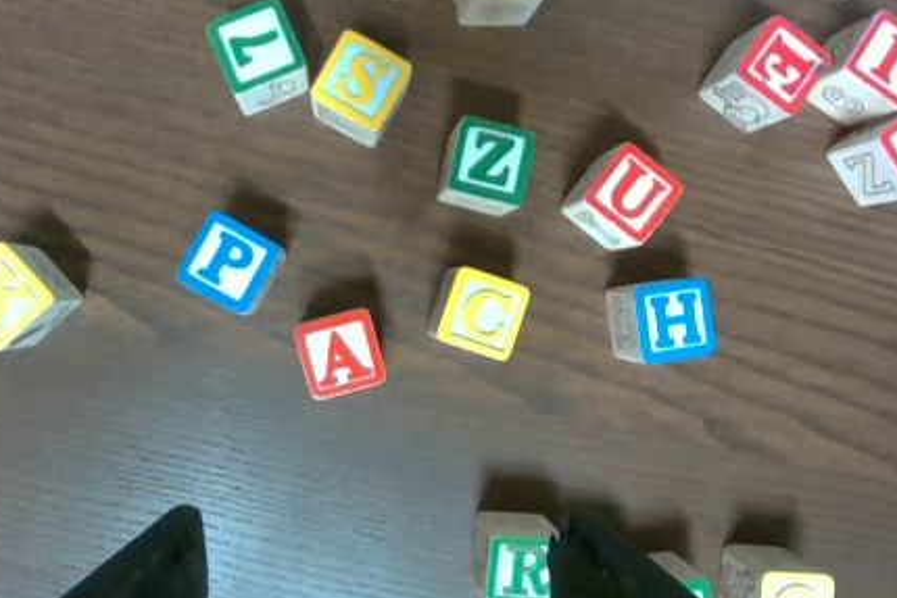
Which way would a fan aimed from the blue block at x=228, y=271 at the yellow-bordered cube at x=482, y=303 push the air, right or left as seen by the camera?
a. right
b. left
a. right
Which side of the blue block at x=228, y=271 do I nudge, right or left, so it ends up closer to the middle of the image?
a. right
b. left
b. left
